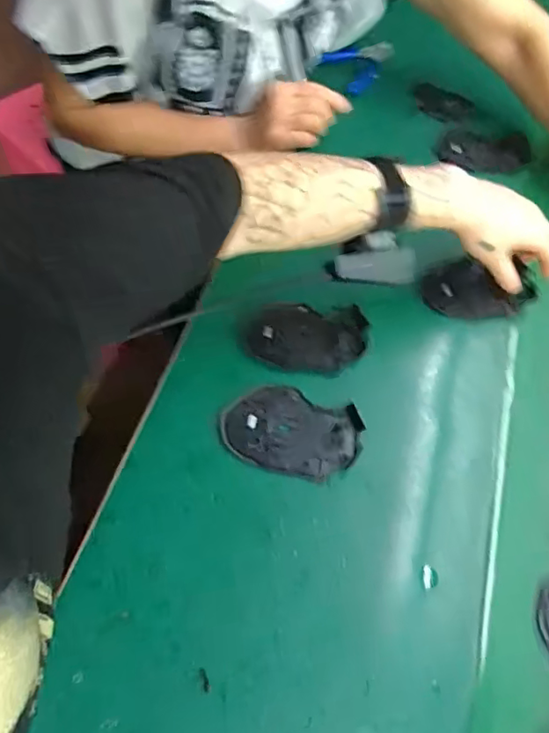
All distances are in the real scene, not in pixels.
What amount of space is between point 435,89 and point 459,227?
350mm

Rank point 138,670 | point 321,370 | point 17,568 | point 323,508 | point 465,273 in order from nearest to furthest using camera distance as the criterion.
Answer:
point 17,568 → point 138,670 → point 323,508 → point 321,370 → point 465,273

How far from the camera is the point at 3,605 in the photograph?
0.905 ft

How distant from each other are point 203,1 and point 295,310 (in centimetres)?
34.2

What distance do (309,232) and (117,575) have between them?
0.941 ft

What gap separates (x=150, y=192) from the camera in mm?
335

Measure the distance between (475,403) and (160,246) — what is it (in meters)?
0.32

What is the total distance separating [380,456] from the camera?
47.1 centimetres

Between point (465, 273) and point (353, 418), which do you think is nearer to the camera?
point (353, 418)

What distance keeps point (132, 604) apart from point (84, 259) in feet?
0.81

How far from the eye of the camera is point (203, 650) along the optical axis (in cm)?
40.8

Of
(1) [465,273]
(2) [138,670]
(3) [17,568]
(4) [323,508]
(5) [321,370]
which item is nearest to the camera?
(3) [17,568]

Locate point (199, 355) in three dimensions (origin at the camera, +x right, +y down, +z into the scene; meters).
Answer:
(-0.066, -0.011, 0.506)

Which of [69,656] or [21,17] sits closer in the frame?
[69,656]

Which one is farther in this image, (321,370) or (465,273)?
(465,273)

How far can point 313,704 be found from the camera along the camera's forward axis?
1.288 ft

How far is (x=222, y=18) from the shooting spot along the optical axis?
1.950 ft

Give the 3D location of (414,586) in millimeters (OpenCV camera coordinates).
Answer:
(108, 166, 433)

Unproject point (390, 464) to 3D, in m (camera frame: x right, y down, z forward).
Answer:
(0.097, 0.080, 0.470)

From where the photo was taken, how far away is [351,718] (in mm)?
389

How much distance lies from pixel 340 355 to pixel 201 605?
0.23m

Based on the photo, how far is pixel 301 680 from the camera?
0.40 metres

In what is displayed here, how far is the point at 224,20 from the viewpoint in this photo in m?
0.60
